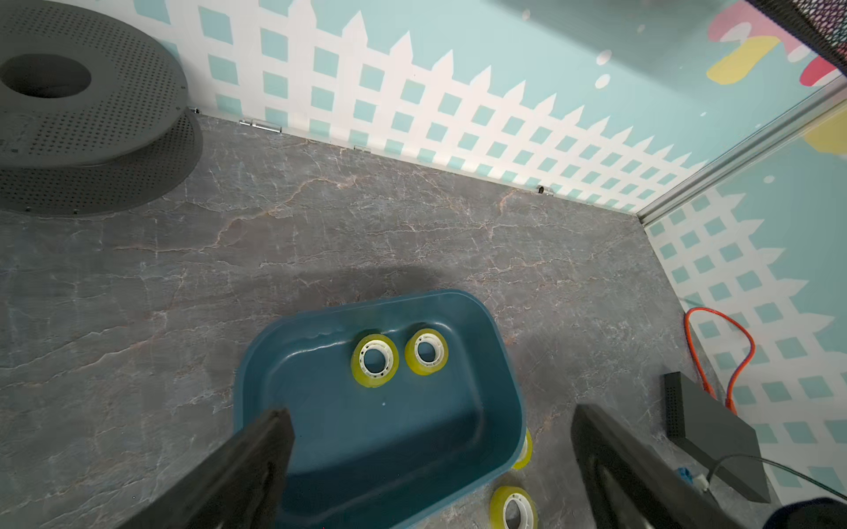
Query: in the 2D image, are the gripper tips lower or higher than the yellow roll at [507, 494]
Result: higher
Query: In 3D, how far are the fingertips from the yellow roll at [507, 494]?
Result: 284 mm
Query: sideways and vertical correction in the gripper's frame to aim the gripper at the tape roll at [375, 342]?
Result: left by 55 mm, down by 131 mm
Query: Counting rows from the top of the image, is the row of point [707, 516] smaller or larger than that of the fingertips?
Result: larger
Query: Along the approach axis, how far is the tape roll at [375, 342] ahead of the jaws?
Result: 181 mm
